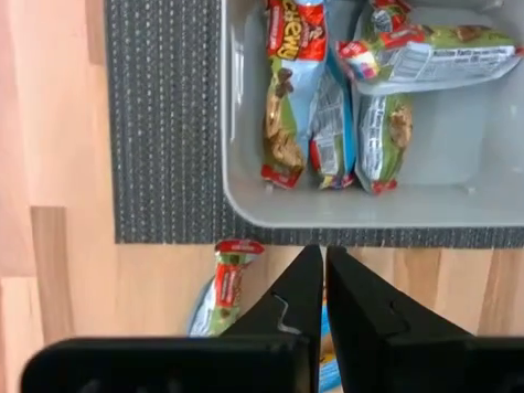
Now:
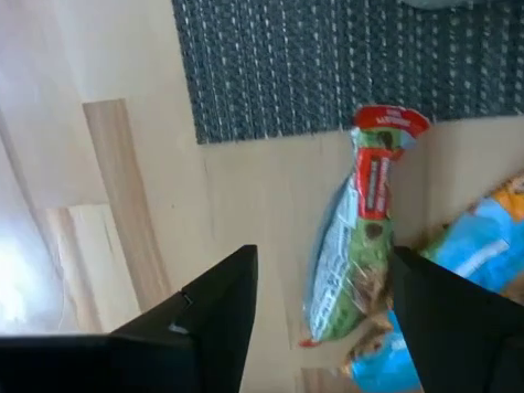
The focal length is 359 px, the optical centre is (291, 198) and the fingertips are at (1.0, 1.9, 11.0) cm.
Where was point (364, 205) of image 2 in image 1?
[219, 297]
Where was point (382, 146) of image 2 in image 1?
[231, 264]
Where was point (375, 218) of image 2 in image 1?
[226, 305]
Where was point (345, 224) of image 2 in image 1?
[209, 307]
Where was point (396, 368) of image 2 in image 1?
out of view
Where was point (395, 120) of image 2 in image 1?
[244, 247]
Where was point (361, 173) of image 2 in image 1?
[218, 279]
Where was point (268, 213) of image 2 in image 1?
[160, 293]
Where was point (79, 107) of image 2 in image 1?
[27, 208]
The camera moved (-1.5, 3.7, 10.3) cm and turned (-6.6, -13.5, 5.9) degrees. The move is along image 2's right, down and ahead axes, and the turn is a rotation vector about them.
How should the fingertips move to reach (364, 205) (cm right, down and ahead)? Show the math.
Match in image 1: (219, 297)
Lens distortion: small
Without the rotation = (219, 297) rotated by (6.6, 13.5, -5.9) degrees = (313, 255)
Disparity in x = 313 − 364 = -51 px
Pixels from centre = 313 − 291 = 22 px
Depth = (focal length × move right − pixels from centre × move ahead) ÷ disparity = (359 × (-1.5) − 22 × 10.3) ÷ (-51) = (-538.5 − 226.6) ÷ (-51) = -765.1 ÷ (-51) = 15.0 cm
Right of the camera = (x − centre x) × depth ÷ focal length = (364 − 291) × 15.0 ÷ 359 = 3.1 cm
Down from the camera = (y − centre y) × depth ÷ focal length = (205 − 198) × 15.0 ÷ 359 = 0.3 cm
From the fingertips = (right, down, depth) − fingertips = (3.1, 0.3, 15.0) − (1.0, 1.9, 11.0) = (2.1, -1.6, 4.0) cm
Would closing now pinch that exact spot? no
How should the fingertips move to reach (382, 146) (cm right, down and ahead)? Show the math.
Match in image 1: (231, 264)
Lens distortion: small
Without the rotation = (231, 264) rotated by (6.6, 13.5, -5.9) degrees = (321, 223)
Disparity in y = 223 − 146 = 77 px
Pixels from centre = 223 − 198 = 25 px
Depth = (focal length × move down − pixels from centre × move ahead) ÷ disparity = (359 × 3.7 − 25 × 10.3) ÷ 77 = (1328.3 − 257.5) ÷ 77 = 1070.8 ÷ 77 = 13.9 cm
Right of the camera = (x − centre x) × depth ÷ focal length = (382 − 291) × 13.9 ÷ 359 = 3.5 cm
Down from the camera = (y − centre y) × depth ÷ focal length = (146 − 198) × 13.9 ÷ 359 = -2.0 cm
From the fingertips = (right, down, depth) − fingertips = (3.5, -2.0, 13.9) − (1.0, 1.9, 11.0) = (2.5, -3.9, 2.9) cm
Would closing now pinch that exact spot? no
